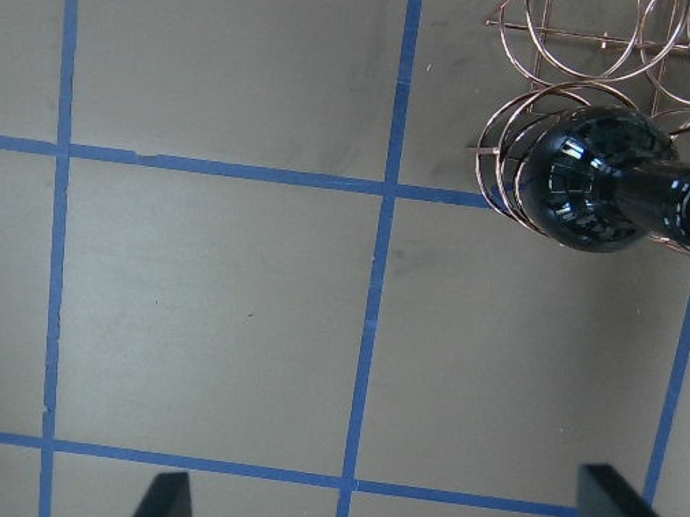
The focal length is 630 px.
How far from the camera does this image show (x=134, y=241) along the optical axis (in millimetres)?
480

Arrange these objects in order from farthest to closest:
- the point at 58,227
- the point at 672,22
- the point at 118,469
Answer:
the point at 118,469 → the point at 58,227 → the point at 672,22

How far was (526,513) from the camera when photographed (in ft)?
1.69

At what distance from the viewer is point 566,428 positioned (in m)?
0.50

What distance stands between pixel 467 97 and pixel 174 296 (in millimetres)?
265

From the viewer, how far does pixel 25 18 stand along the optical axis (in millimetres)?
450

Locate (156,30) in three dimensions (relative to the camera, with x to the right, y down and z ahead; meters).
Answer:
(-0.135, -0.164, 0.449)

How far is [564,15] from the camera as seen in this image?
1.448 ft

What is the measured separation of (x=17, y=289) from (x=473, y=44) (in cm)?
39.1

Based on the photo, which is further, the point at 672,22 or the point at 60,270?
the point at 60,270

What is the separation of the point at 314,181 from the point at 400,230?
0.07m

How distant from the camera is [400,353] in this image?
49.2 centimetres

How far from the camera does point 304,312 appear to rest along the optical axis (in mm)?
488

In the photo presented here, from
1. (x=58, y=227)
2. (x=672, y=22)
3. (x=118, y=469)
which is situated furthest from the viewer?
(x=118, y=469)

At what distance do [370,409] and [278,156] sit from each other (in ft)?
0.69

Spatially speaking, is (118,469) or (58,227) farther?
(118,469)

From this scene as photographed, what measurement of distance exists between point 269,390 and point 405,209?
17.8cm

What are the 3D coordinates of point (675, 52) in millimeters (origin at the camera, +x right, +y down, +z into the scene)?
(234, -146, 445)

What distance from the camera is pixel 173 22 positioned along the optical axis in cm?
44.8

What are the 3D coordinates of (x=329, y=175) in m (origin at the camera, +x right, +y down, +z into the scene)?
(-0.012, -0.061, 0.467)

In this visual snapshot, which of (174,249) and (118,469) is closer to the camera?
(174,249)

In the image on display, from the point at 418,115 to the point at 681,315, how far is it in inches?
9.81

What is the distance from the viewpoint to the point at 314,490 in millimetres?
516
